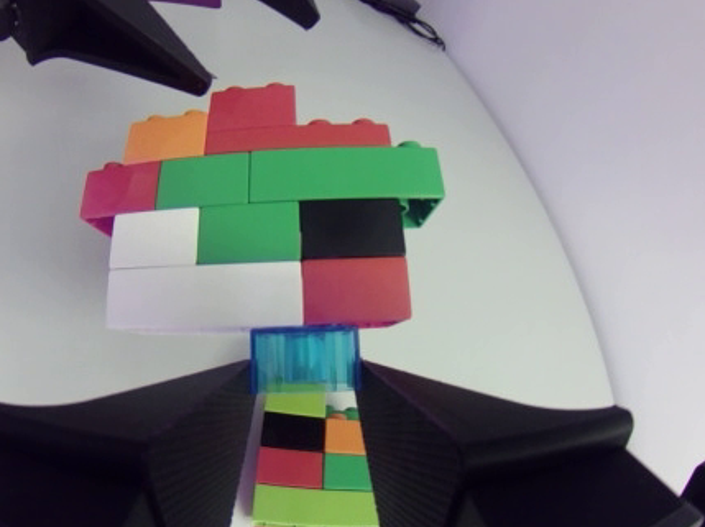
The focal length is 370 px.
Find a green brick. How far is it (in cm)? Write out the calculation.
Position in the image: (247, 232)
Edges: (200, 235), (298, 231)
Apparent size = sqrt((298 - 200)^2 + (235 - 231)^2) = 98 px
Physical size: about 3.0 cm
Depth = focal length * physical size / apparent size = 370 * 3.0 / 98 = 11.3 cm
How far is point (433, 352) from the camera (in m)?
0.313
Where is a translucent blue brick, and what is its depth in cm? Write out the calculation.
Position in the image: (304, 355)
Edges: (252, 358), (359, 358)
Apparent size = 359 - 252 = 107 px
Physical size: about 3.0 cm
Depth = focal length * physical size / apparent size = 370 * 3.0 / 107 = 10.4 cm
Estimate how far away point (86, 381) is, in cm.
19.1
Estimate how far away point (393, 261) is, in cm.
10.8
